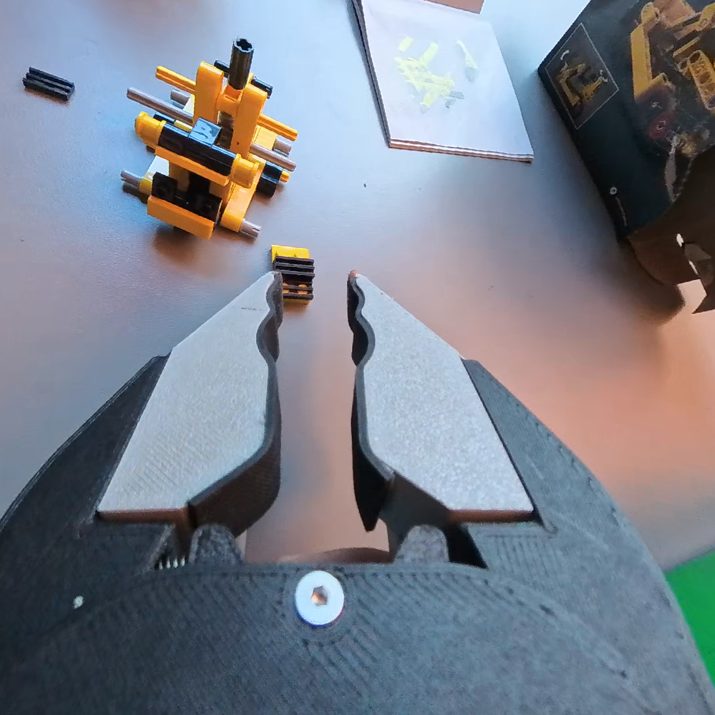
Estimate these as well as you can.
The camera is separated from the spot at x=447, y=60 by 243 mm.
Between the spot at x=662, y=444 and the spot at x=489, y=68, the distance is 241 mm.
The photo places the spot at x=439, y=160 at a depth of 222 mm.
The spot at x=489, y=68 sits 256 mm from the camera.
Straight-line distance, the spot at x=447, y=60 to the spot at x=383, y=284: 167 mm.
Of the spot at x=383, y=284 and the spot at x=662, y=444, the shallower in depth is the spot at x=383, y=284.
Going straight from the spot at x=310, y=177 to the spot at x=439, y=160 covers 81 mm.
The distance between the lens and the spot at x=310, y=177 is 185 mm.
